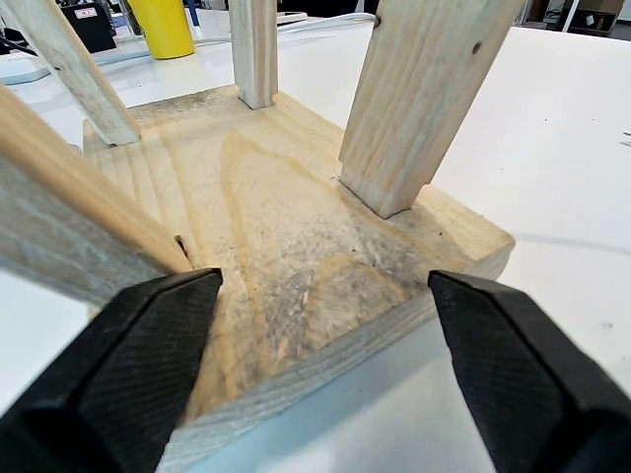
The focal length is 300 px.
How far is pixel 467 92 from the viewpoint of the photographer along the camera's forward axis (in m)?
0.092

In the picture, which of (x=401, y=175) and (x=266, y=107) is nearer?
(x=401, y=175)

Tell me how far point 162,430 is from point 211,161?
0.135 m

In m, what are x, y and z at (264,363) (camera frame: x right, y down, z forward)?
(-0.016, 0.030, 0.084)

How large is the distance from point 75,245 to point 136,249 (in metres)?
0.012

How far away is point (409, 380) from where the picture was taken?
111 mm

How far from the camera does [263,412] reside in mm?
94

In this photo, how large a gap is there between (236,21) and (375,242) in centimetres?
18.4

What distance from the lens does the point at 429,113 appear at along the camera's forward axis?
0.311 feet

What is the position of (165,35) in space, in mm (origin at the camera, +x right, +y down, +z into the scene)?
(-246, -349, 469)

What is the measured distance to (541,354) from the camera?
54mm

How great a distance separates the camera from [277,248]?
11.3 centimetres

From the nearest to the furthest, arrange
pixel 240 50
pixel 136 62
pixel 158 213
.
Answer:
pixel 158 213 → pixel 240 50 → pixel 136 62

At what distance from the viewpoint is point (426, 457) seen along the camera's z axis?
9.2 cm

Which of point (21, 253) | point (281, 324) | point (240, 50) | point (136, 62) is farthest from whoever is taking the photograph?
point (136, 62)

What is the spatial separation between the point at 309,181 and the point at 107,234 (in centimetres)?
9.2

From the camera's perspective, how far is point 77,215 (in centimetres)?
6.3

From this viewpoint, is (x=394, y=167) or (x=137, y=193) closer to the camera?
(x=394, y=167)

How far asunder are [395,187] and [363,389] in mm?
76

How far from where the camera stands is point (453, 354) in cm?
8.1

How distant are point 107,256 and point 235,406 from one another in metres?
0.050

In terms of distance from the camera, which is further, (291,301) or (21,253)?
(291,301)

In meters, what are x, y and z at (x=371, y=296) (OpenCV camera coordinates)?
(0.016, 0.013, 0.097)
